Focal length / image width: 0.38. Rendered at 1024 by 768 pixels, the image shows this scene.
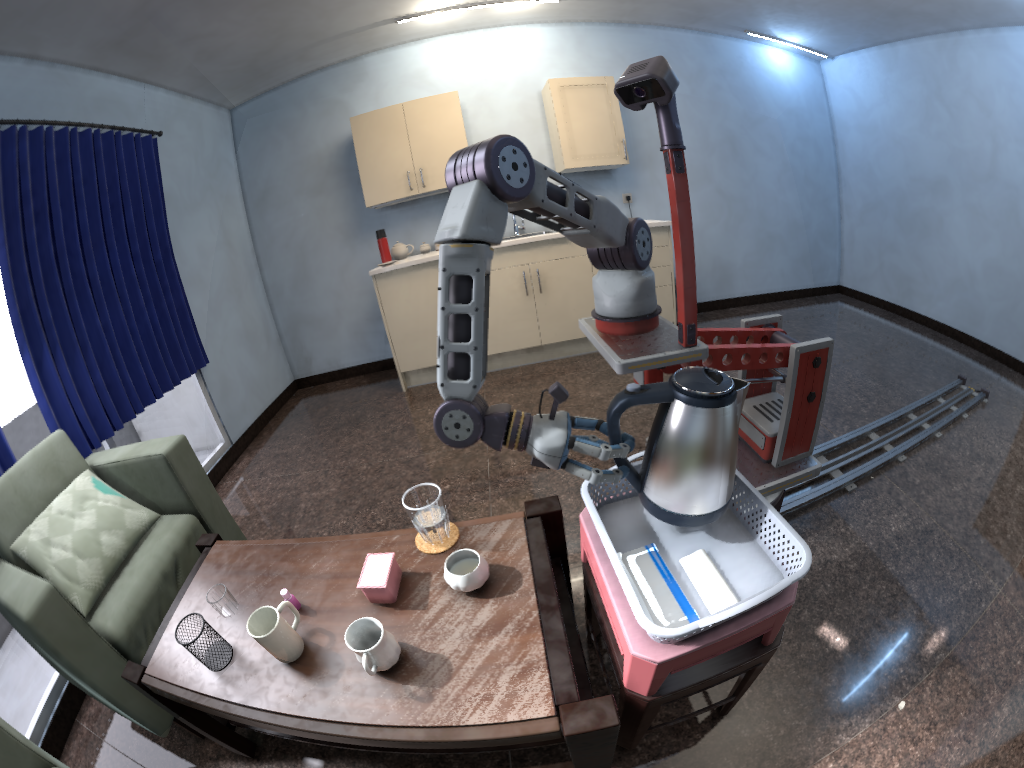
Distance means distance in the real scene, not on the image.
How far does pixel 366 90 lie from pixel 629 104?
291.5cm

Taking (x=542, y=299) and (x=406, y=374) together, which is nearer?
(x=542, y=299)

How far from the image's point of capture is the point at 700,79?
245.5cm

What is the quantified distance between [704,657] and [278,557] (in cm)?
91.7

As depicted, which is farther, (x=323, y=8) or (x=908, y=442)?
(x=323, y=8)

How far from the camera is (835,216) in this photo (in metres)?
3.002

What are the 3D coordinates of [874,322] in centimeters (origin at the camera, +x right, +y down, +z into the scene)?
(333.6, -56.6, 247.9)

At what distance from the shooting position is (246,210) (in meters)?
2.621

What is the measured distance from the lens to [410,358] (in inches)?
106.56

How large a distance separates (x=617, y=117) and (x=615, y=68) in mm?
666

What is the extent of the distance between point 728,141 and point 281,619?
415.1 cm

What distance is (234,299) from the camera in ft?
8.074

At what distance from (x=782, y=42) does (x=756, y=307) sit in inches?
109.86

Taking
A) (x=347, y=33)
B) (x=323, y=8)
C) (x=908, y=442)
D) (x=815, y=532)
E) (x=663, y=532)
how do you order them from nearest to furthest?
(x=663, y=532), (x=815, y=532), (x=908, y=442), (x=323, y=8), (x=347, y=33)

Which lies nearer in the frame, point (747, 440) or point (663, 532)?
point (663, 532)

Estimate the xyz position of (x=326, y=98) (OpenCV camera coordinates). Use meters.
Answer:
(-1.507, -2.319, 2.337)

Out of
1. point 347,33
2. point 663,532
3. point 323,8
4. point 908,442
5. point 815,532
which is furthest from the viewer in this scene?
point 347,33

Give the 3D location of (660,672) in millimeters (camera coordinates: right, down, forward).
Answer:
(205, 397, 410)

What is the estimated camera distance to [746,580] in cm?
46.5

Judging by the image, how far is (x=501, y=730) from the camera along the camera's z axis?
1.319 ft

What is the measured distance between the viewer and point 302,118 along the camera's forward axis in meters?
2.377

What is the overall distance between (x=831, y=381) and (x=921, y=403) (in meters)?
0.626

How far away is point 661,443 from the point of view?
0.529 m
